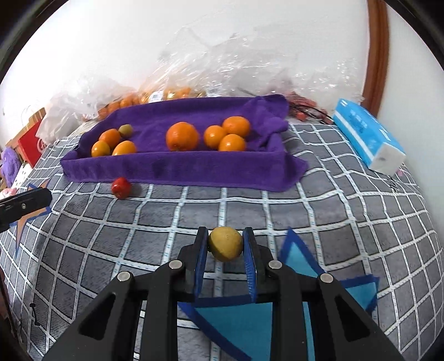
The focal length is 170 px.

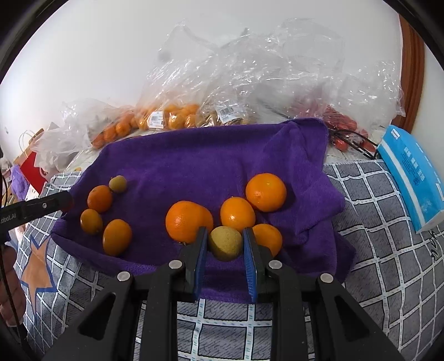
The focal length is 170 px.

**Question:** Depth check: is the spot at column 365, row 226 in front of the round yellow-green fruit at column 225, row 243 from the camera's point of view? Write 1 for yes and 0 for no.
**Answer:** 0

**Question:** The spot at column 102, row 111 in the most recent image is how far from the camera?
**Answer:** around 29.1 cm

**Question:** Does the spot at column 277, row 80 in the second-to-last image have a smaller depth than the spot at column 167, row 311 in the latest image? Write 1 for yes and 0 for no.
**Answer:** 0

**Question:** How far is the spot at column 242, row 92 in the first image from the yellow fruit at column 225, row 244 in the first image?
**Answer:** around 35.0 cm

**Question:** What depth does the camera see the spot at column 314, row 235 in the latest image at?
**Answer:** around 12.7 cm

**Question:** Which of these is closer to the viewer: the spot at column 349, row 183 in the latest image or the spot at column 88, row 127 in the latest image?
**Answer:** the spot at column 349, row 183 in the latest image

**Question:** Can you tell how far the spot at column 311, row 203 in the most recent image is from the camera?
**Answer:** around 13.8 cm

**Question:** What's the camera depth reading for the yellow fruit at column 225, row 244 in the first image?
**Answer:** around 10.3 cm

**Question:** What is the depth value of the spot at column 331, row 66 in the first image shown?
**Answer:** around 29.0 cm

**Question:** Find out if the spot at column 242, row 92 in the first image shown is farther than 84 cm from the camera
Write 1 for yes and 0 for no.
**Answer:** 0

